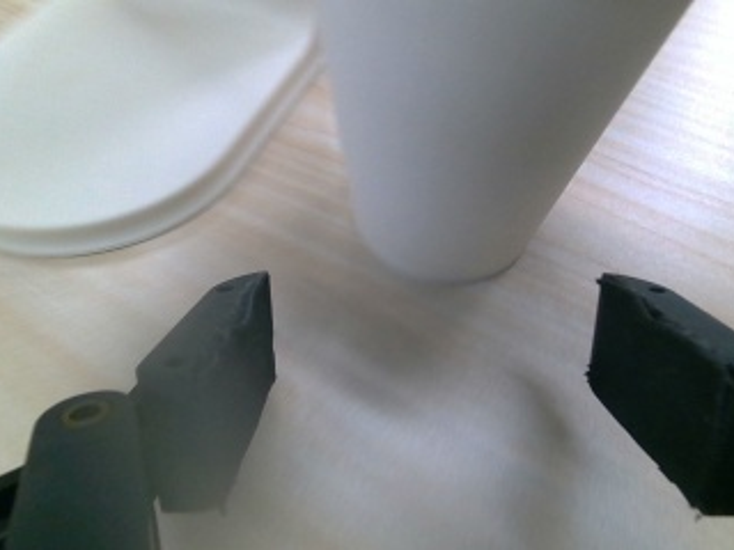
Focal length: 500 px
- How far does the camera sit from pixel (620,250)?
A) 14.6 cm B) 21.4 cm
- A
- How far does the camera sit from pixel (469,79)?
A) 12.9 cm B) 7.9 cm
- B
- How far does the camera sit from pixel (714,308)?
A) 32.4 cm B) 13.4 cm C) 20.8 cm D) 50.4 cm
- B
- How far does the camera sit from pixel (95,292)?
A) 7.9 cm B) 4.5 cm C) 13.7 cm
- C
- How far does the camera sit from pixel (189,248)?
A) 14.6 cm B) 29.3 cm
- A
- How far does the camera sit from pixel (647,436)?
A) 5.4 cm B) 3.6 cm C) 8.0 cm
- C
